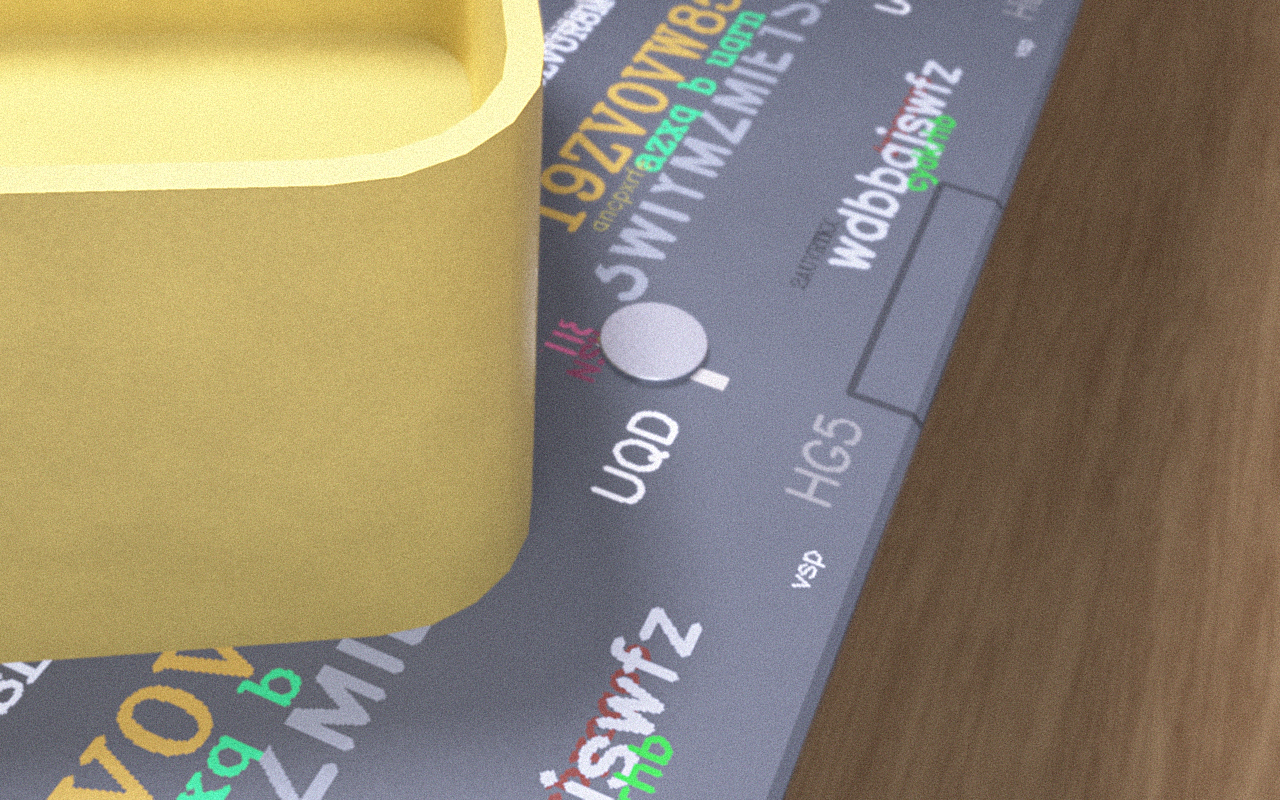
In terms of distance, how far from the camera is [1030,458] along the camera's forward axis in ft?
3.53

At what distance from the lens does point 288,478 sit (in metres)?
0.17

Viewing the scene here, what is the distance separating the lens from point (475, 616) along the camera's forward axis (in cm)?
20.2

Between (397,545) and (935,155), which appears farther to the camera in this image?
(935,155)

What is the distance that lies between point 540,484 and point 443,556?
0.03m

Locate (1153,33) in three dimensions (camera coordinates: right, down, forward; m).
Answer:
(0.587, -0.419, 1.530)

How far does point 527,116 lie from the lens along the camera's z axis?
15.0cm

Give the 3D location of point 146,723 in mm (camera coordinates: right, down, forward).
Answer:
(-69, 45, 186)

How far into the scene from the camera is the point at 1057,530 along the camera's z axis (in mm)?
1027

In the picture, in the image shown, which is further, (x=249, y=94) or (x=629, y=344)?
(x=249, y=94)

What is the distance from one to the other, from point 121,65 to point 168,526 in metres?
0.15

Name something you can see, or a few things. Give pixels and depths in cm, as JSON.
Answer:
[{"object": "coin", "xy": [653, 344], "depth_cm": 24.1}]

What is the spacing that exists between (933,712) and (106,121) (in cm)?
76.0

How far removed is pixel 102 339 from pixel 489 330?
0.145ft

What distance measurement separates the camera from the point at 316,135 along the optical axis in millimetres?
272

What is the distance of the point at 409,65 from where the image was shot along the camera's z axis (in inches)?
11.47

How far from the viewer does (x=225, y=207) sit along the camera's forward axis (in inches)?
5.37

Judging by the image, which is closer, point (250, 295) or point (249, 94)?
point (250, 295)
